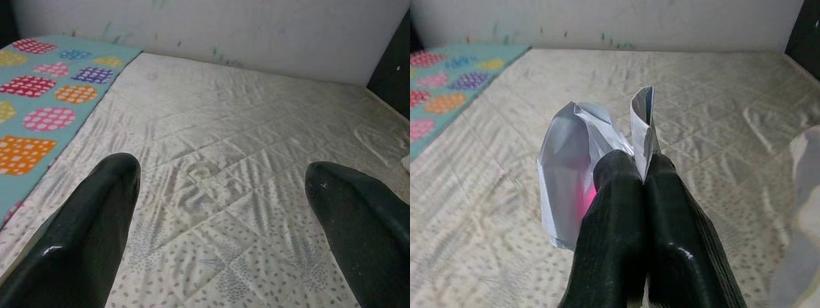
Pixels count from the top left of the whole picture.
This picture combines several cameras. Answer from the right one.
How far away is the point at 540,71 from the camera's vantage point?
104.3cm

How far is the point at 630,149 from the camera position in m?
0.109

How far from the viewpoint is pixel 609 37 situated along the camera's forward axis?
3.979 ft

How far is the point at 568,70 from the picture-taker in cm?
104.2

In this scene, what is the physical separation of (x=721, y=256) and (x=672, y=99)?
83.1 centimetres

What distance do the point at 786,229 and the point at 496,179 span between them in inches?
23.63

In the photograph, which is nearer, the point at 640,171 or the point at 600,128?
the point at 640,171

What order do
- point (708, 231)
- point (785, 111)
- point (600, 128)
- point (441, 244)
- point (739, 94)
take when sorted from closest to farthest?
point (708, 231) → point (600, 128) → point (441, 244) → point (785, 111) → point (739, 94)

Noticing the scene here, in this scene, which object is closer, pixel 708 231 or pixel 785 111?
pixel 708 231

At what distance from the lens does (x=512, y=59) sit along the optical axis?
1131mm

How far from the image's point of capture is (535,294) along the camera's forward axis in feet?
1.308

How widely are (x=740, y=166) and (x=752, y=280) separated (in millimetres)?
273

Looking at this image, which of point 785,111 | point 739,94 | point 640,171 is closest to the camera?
point 640,171

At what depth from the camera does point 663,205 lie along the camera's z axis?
0.065m

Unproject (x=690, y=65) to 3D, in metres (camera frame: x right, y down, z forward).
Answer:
(0.304, -0.350, 1.056)

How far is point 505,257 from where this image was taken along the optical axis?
0.447m

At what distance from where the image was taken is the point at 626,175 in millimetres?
75

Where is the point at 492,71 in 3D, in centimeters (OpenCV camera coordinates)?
(-48.8, -32.3, 104.2)

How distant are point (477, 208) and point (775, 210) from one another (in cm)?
59.5

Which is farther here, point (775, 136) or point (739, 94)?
point (739, 94)

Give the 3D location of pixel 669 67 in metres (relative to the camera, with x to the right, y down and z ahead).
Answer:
(0.219, -0.338, 1.045)

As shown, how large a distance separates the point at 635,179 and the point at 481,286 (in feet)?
1.473

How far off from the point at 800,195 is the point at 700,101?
455 millimetres
